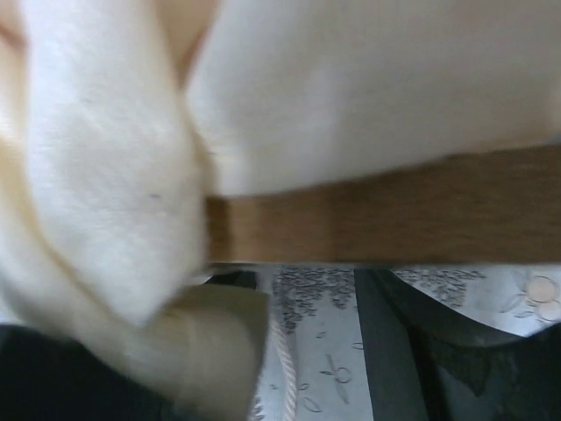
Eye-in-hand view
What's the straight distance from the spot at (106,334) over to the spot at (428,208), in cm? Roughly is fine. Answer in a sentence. Measured in 3D, the distance from the spot at (106,334) to the spot at (428,208) is 6 centimetres.
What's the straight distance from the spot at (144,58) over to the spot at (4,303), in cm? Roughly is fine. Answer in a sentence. Measured in 3D, the distance from the spot at (144,58) to the spot at (4,303) is 5 centimetres.
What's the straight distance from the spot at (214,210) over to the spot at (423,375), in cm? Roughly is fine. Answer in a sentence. Measured in 3D, the distance from the spot at (214,210) to the spot at (423,375) is 4 centimetres.
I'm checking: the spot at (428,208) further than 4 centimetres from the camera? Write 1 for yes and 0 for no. 1
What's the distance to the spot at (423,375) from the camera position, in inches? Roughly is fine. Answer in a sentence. The spot at (423,375) appears at a camera distance of 2 inches.
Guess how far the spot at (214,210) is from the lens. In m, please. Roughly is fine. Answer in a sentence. Looking through the camera, the spot at (214,210) is about 0.07 metres away.
